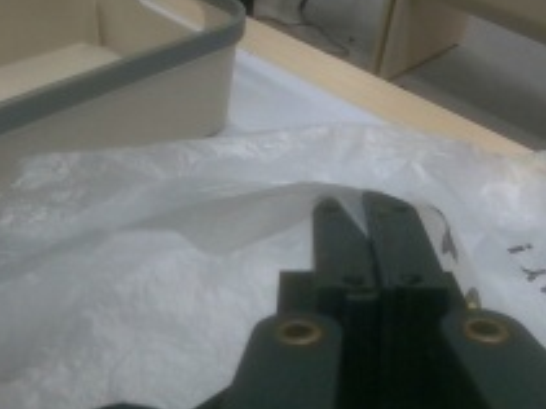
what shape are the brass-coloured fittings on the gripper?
They're round, like small rings.
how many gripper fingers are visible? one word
Two
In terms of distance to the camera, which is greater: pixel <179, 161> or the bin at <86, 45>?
The bin at <86, 45> sits farther back.
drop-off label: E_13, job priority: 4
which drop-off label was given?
The drop-off label is E_13.
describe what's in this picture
A dark two-finger gripper is over a crumpled translucent plastic bag on a table, with a beige container with a grey rim at the upper left.
